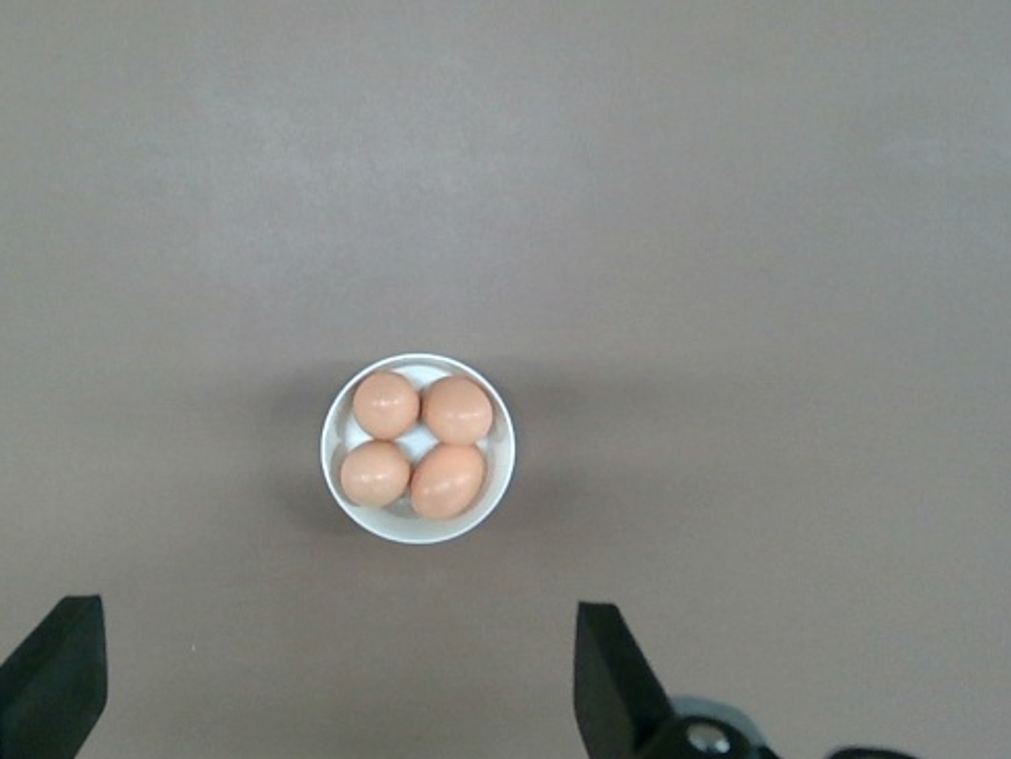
How wide should I open the fingers to get around the brown egg seen at [451, 470]?

I'd say 1.7 inches.

For a two-finger grasp, how wide is the bowl?

Approximately 4.8 inches.

In this picture, how far from the camera is the bowl?

Around 19.9 inches.

Depth to the brown egg seen at [451, 470], please.

The camera is 19.4 inches from the brown egg seen at [451, 470].

